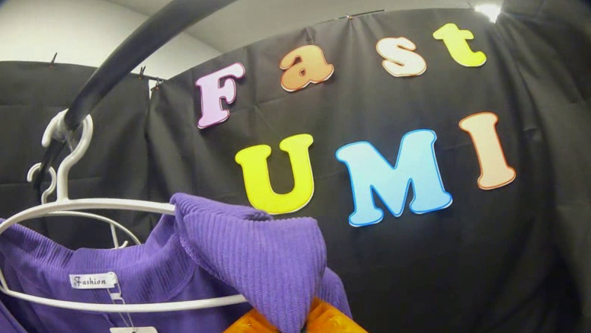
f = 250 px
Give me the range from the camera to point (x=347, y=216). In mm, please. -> approximately 851 mm
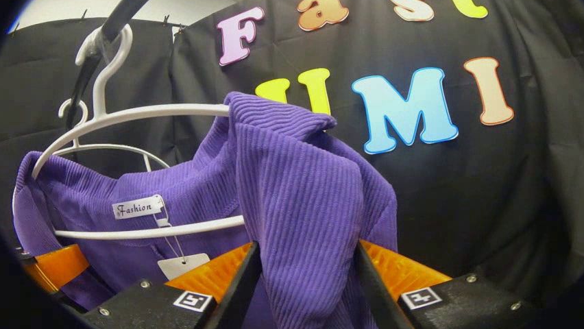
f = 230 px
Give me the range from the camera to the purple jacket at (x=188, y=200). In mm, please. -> approximately 164 mm
